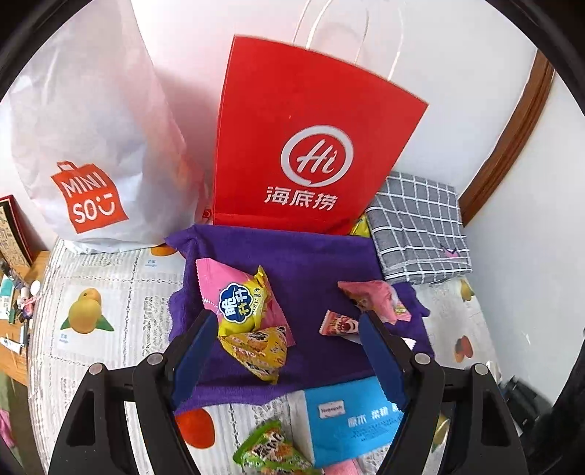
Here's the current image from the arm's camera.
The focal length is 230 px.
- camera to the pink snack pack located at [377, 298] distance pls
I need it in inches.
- 10.8 inches
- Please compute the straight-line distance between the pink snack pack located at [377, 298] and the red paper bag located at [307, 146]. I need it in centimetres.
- 20.6 centimetres
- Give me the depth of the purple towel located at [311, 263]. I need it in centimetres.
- 33.6 centimetres
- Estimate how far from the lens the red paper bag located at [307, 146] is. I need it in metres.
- 0.232 metres
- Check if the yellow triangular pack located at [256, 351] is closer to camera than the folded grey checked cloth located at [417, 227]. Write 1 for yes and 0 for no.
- 1
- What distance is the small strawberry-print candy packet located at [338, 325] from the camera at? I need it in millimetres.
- 268 millimetres
